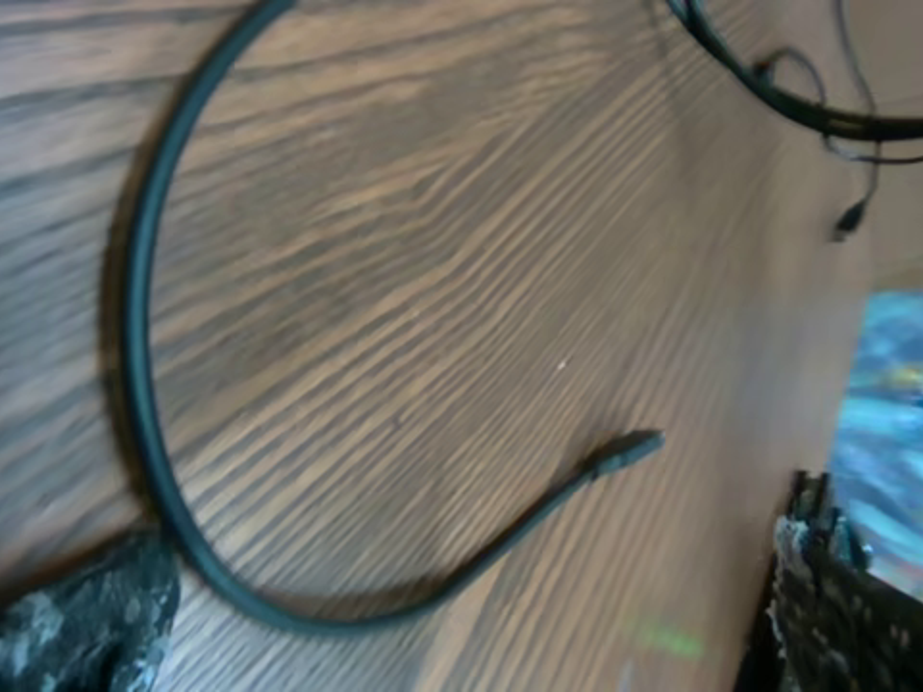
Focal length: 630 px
> What's the depth to the small plug near x=637, y=444?
226 mm
> What's the sideways correction so the jaws line up with the small plug near x=637, y=444?
right by 56 mm
